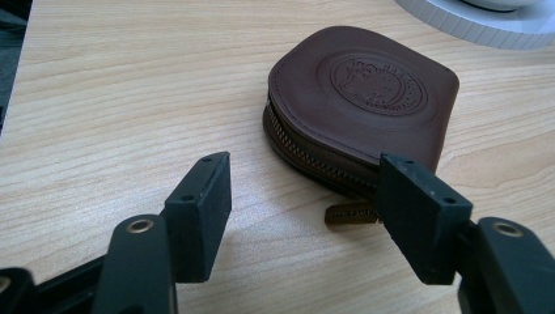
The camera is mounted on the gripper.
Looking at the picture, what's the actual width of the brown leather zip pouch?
0.084 m
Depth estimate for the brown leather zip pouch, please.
0.133 m
